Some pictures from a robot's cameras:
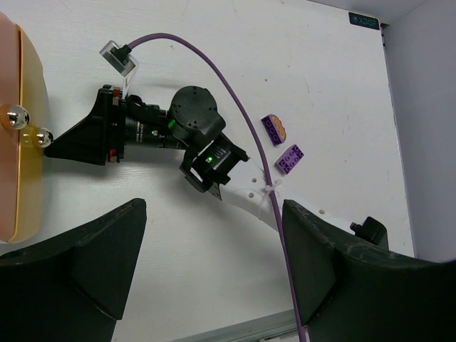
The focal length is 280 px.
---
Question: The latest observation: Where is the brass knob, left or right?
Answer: left

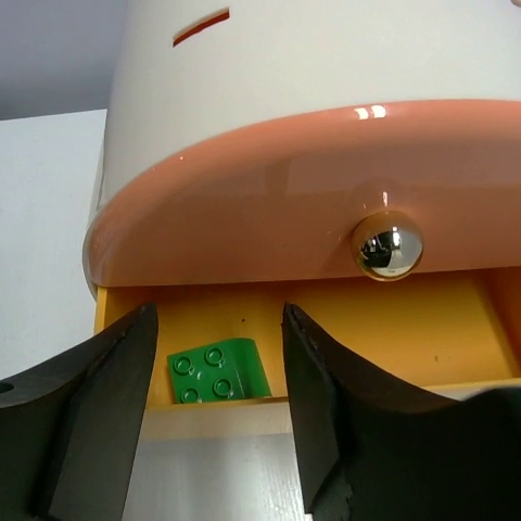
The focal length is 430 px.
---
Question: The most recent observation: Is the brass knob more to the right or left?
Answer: right

